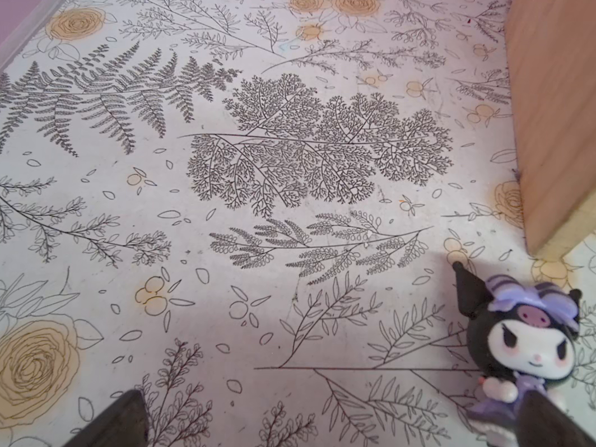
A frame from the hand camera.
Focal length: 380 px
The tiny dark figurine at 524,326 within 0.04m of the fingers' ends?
Nope
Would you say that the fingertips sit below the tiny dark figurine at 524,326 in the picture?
Yep
